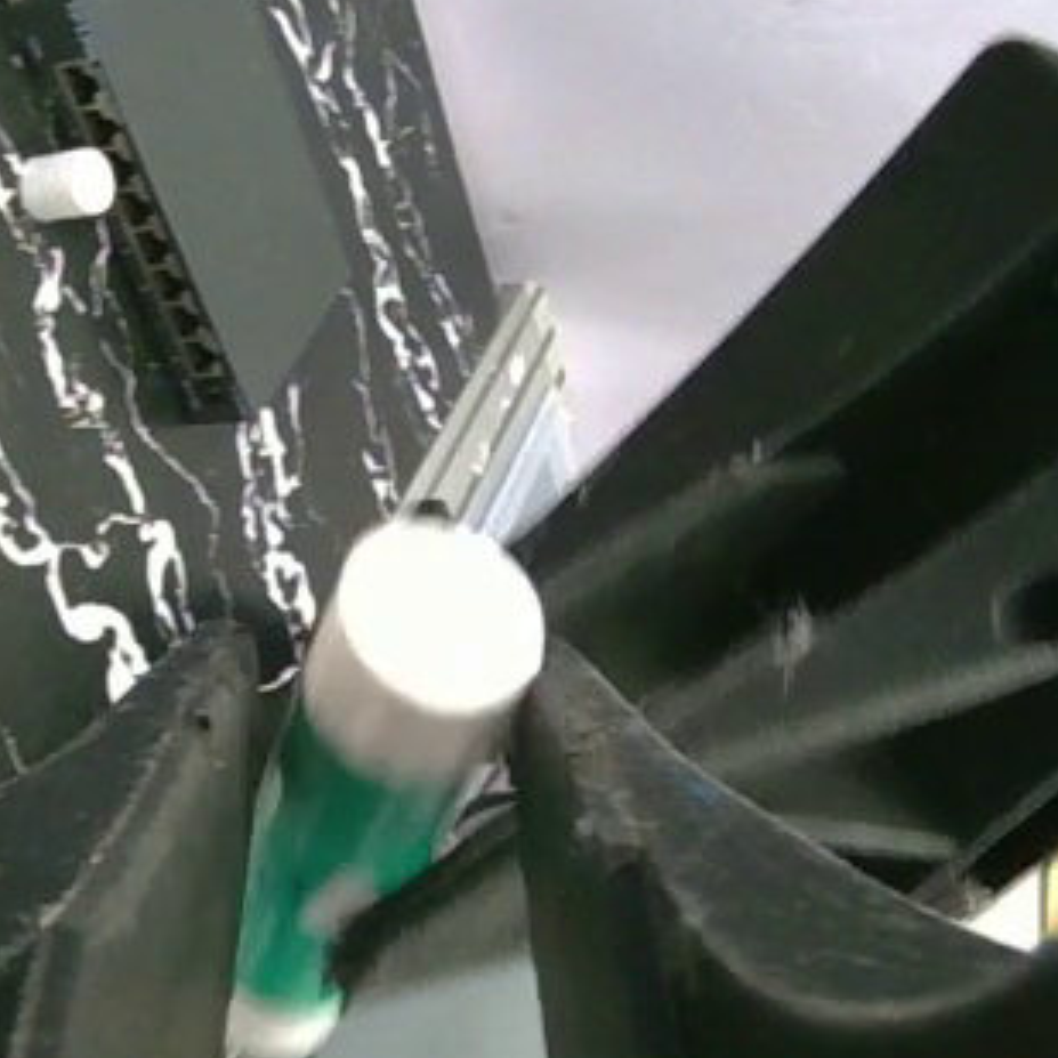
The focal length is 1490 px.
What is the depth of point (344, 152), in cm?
65.2
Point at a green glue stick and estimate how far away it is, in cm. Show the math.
Location: (433, 631)
Opposite edges: (276, 761), (442, 834)
Span in the image = sqrt((442 - 276)**2 + (834 - 761)**2) = 181 px
True span ~ 1.7 cm
Distance = focal length * true span / span in the image = 1490 * 1.7 / 181 = 14.0 cm
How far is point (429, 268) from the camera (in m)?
0.733
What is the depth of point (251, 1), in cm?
53.3
